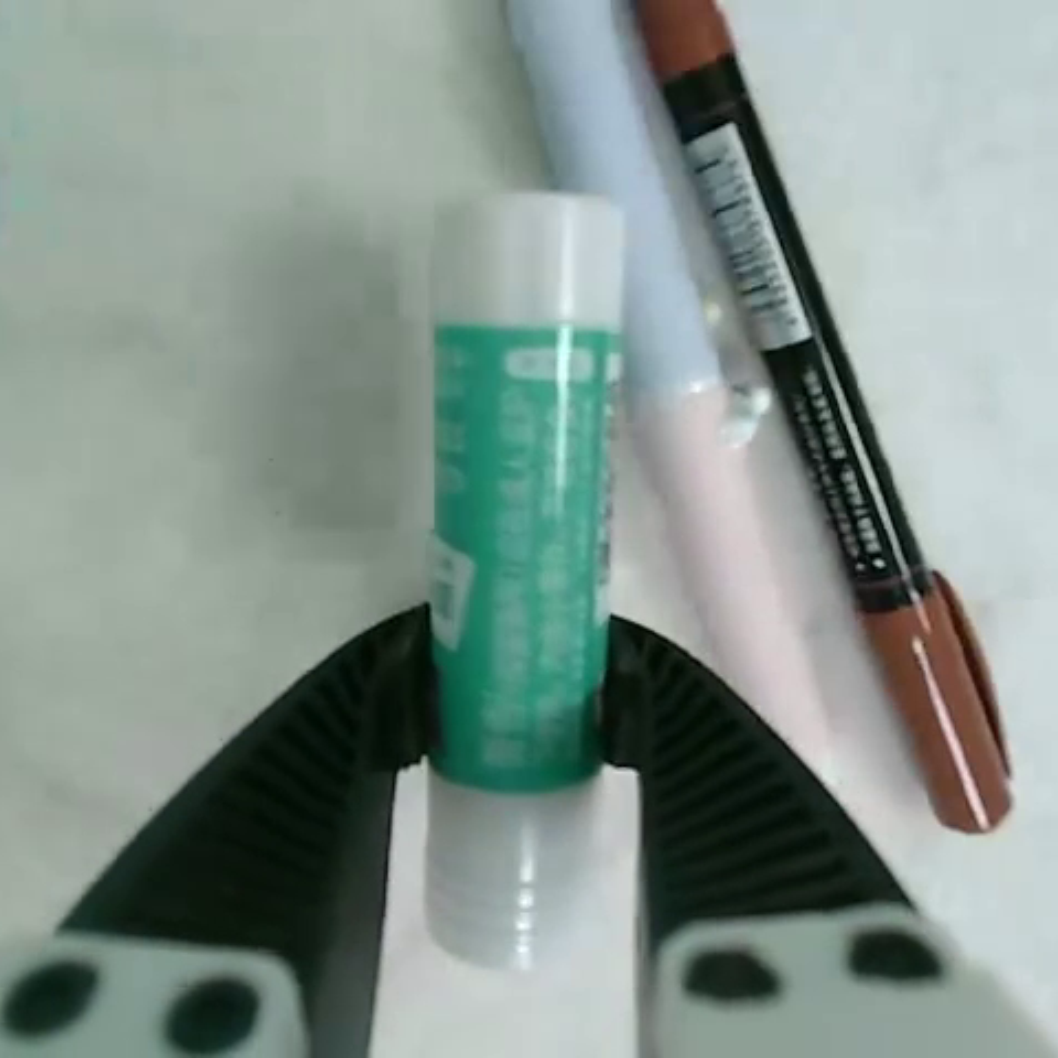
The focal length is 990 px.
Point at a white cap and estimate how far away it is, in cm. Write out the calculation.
Position in the image: (508, 854)
Edges: (427, 868), (589, 877)
Span in the image = √((589 − 427)² + (877 − 868)²) = 162 px
Physical span ≈ 2.2 cm
Distance from the camera = focal length × physical span ÷ span in the image = 990 × 2.2 ÷ 162 = 13.4 cm
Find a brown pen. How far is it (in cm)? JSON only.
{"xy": [915, 618], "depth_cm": 17.0}
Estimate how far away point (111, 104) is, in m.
0.15
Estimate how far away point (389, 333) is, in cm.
16.3
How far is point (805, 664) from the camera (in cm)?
17.5
